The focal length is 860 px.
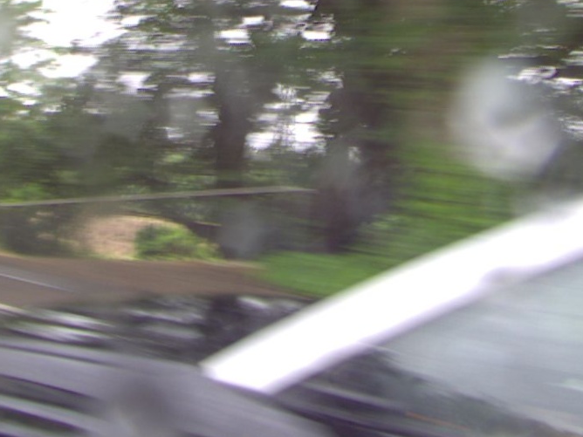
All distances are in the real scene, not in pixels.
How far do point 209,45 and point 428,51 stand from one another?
479cm

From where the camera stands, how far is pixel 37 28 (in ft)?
120

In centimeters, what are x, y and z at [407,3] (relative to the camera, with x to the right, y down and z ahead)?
(115, -210, 880)

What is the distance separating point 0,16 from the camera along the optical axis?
3393 cm

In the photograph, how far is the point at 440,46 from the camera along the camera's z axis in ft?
28.5

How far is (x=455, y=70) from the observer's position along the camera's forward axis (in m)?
8.57

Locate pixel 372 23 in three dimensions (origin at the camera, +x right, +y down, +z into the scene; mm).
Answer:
(1371, -3268, 15037)

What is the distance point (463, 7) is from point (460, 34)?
10.9 inches

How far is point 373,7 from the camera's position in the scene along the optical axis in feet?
50.6

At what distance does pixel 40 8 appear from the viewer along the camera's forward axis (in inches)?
1351

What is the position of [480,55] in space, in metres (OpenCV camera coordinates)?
(1.79, -1.52, 8.49)

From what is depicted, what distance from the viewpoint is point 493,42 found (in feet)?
28.3

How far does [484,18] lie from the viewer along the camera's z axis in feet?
28.2

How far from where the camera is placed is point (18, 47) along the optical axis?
3649cm
